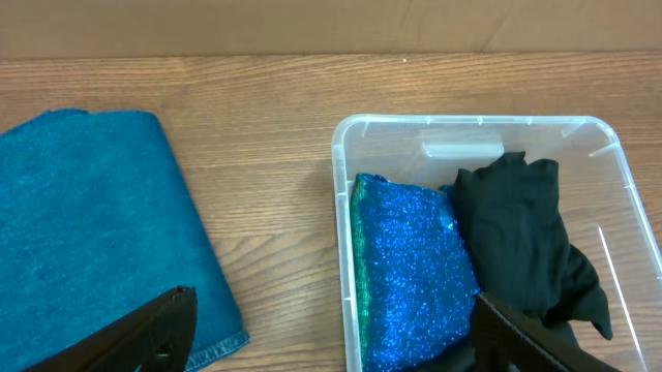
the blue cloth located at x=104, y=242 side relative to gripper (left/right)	Left.
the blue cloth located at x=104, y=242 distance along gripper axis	18.6 cm.
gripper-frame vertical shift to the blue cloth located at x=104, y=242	Down 11.2 cm.
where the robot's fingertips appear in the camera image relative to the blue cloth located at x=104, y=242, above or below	Below.
